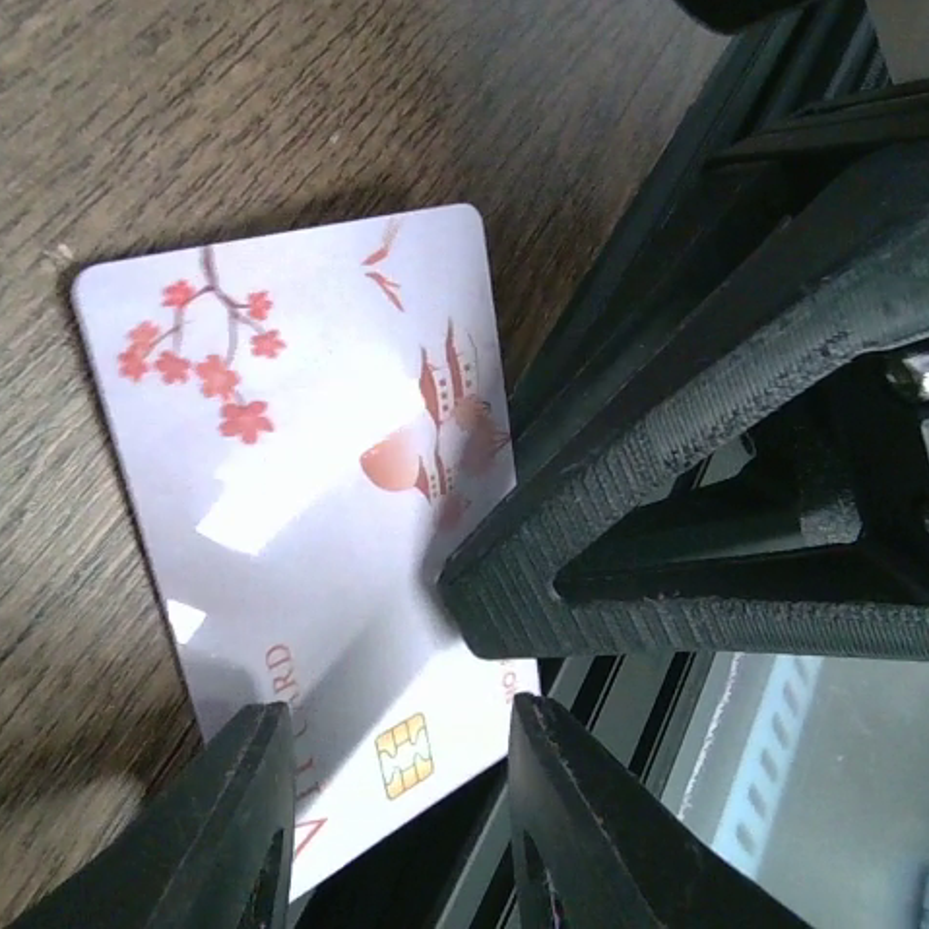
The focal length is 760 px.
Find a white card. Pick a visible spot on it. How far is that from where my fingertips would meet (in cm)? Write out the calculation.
Where the fingertips would meet: pixel (402, 747), depth ~ 9.5 cm
White card: pixel (301, 381), depth ~ 9.3 cm
Ahead = object depth - fingertip depth = 9.3 - 9.5 = -0.2 cm
Right of the fingertips ~ -1.2 cm
Down from the fingertips ~ -4.6 cm
Total distance = sqrt(ahead**2 + right**2 + down**2) = sqrt((-0.2)**2 + (-1.2)**2 + (-4.6)**2) = 4.8 cm
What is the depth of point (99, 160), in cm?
8.1
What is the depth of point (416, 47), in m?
0.11
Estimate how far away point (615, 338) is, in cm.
11.4
